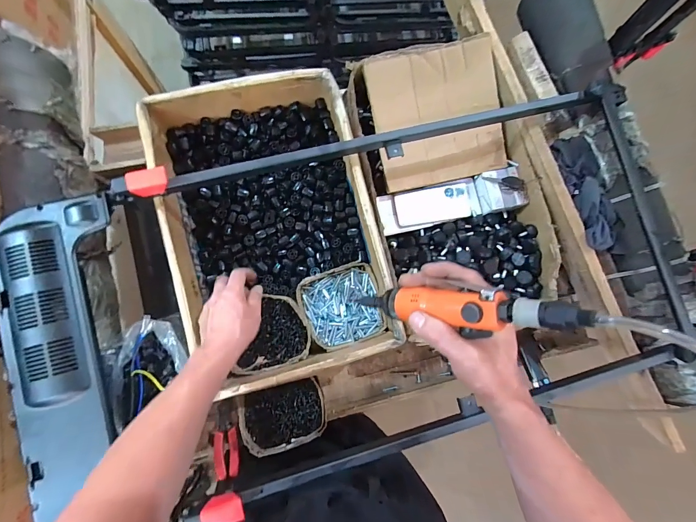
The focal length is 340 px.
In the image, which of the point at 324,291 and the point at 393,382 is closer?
the point at 324,291

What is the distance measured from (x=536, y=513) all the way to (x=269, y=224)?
60.4cm

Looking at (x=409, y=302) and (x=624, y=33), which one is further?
(x=624, y=33)

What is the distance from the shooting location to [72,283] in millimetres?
476

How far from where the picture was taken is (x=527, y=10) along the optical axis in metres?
0.757

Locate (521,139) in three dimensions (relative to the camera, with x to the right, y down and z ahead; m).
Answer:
(0.351, -0.247, 0.685)

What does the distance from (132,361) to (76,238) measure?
201mm

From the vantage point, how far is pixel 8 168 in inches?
20.97

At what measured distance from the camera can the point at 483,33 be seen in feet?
2.198

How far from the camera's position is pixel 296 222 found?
69.4cm

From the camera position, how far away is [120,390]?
522 millimetres

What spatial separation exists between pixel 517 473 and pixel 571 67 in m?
0.753

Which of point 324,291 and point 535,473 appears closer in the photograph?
point 535,473

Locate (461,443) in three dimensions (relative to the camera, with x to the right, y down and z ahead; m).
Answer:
(0.426, 0.685, 1.269)

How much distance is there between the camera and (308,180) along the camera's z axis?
68.8 centimetres

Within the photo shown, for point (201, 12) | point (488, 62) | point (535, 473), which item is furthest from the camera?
point (201, 12)

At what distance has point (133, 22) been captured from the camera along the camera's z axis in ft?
5.314

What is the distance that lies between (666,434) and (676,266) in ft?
1.028

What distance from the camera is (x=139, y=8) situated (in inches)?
63.20

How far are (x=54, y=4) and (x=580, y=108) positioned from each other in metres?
1.107

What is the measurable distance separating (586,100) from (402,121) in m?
0.332

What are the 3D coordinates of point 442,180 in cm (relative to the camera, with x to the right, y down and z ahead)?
(19.6, -16.8, 69.8)

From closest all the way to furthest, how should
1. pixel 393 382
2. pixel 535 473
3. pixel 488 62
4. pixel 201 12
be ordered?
pixel 535 473, pixel 488 62, pixel 393 382, pixel 201 12
